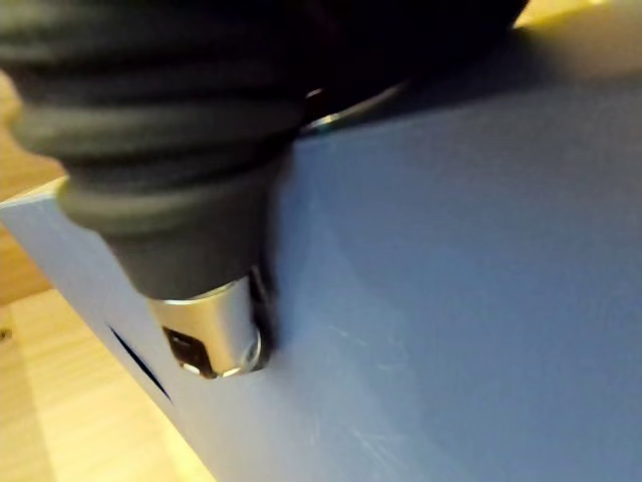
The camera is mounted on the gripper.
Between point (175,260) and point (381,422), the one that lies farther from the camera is point (381,422).
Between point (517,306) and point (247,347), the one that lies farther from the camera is point (247,347).
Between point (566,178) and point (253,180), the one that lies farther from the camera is point (253,180).
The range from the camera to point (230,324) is 7.2cm.
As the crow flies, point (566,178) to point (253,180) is 5.1cm.
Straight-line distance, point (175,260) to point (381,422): 7.4cm.
